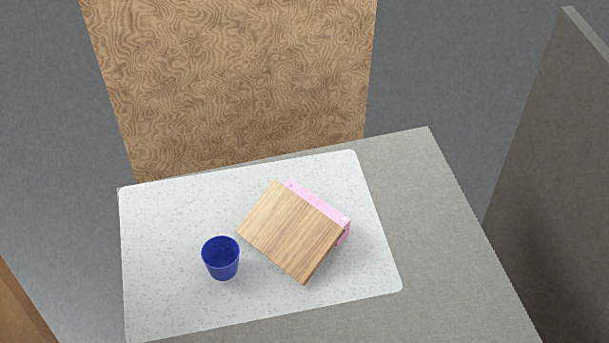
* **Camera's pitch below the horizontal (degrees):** 50
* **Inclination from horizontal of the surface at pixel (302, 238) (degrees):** 26
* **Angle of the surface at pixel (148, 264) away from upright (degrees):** 90
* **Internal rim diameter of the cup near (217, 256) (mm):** 56
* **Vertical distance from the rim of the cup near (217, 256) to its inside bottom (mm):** 45
